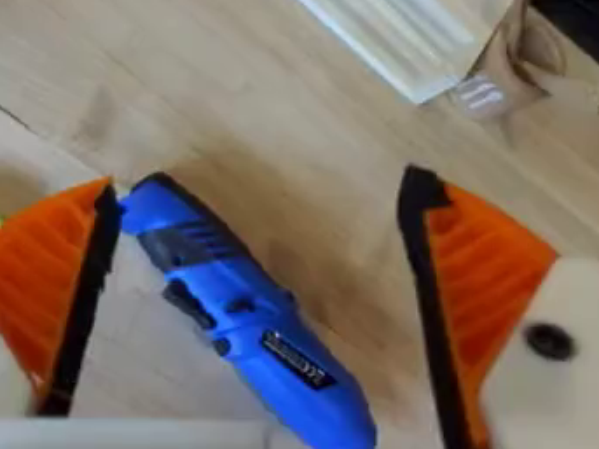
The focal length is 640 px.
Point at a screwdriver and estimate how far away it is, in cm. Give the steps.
Position in the image: (243, 318)
Endpoints: (229, 362), (294, 301)
Span in the image = √((294 - 229)² + (362 - 301)²) = 89 px
Real span ≈ 4.6 cm
Depth = focal length · real span / span in the image = 640 · 4.6 / 89 = 33.1 cm
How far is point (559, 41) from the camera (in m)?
0.51
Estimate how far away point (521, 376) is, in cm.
11.1
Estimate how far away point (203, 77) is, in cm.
42.8
